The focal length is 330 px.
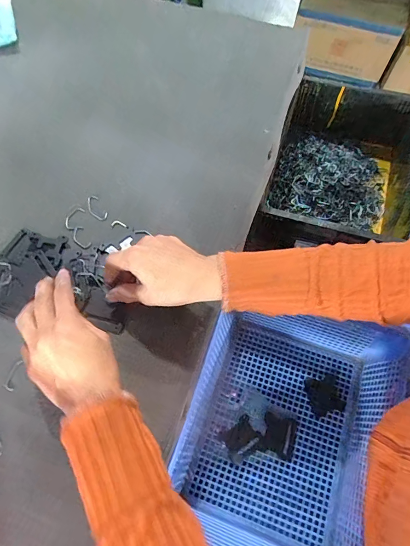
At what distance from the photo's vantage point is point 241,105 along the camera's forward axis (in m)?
0.53

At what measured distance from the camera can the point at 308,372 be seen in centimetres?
48.1

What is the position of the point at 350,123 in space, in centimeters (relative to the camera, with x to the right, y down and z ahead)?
(30.7, -31.7, 71.3)

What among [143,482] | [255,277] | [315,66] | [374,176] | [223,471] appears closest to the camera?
[143,482]

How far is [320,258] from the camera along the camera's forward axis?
323mm

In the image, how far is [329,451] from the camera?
0.44 meters

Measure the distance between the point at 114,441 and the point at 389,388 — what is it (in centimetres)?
32.8

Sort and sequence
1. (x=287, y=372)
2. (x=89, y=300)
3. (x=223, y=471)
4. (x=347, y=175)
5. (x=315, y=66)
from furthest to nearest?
(x=315, y=66), (x=347, y=175), (x=287, y=372), (x=223, y=471), (x=89, y=300)

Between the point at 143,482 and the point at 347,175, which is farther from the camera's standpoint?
the point at 347,175

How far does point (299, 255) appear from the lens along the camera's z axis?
32.9cm

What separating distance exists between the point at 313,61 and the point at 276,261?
1.64 m

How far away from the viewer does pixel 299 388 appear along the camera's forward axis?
47.3 centimetres

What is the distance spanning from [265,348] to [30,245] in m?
0.35

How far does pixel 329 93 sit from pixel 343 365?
1.800ft

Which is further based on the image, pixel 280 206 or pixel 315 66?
pixel 315 66

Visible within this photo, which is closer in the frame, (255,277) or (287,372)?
(255,277)

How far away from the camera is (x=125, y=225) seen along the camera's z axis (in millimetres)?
429

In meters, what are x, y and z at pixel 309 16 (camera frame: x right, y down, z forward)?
(0.442, -1.082, 1.423)

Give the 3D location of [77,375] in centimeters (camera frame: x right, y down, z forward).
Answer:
(-10.6, 8.5, 27.5)

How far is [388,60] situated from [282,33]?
1.24 metres

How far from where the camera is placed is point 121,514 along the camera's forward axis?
22.6 centimetres

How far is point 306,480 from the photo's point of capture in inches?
16.75

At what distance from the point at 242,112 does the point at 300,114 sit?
0.870ft
